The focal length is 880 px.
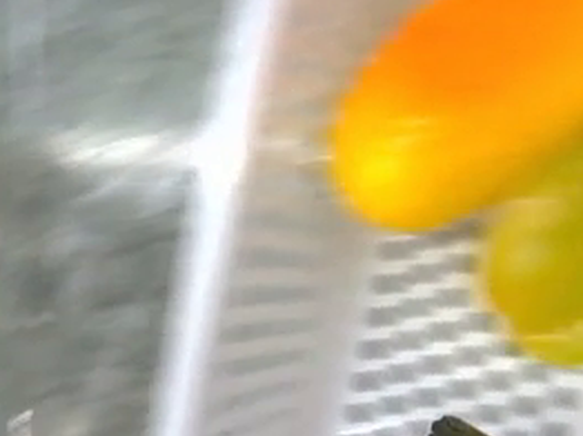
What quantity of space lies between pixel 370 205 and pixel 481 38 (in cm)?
5.4

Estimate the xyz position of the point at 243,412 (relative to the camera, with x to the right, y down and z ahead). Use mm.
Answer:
(-15, 61, 272)

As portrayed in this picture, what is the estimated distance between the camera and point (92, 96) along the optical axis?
0.352 metres

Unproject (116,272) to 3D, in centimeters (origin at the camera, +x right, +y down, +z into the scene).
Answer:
(-7.1, 2.2, 34.9)

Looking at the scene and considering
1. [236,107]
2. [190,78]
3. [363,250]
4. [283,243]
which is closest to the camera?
[236,107]

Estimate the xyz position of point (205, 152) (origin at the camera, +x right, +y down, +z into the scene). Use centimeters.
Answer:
(-3.3, -2.4, 33.7)

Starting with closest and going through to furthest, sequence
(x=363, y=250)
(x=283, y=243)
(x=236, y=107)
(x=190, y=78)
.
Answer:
(x=236, y=107) → (x=283, y=243) → (x=363, y=250) → (x=190, y=78)

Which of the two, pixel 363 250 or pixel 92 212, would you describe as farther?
pixel 92 212

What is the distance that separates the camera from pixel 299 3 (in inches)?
9.72

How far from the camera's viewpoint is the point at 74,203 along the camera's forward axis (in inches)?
13.97

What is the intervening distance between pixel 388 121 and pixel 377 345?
92mm

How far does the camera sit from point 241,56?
0.240 m

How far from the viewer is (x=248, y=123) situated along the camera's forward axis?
0.787ft

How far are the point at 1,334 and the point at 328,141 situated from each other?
0.177 metres

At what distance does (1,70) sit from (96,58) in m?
0.046

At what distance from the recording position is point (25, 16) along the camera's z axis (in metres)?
0.362

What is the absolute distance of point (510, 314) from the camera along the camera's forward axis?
0.258m

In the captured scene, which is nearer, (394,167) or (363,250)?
(394,167)

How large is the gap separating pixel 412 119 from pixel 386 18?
5.4 centimetres

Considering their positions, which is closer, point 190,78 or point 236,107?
point 236,107

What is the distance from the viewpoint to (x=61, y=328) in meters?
0.357

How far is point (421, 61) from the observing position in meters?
0.256

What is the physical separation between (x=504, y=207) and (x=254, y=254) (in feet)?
0.238
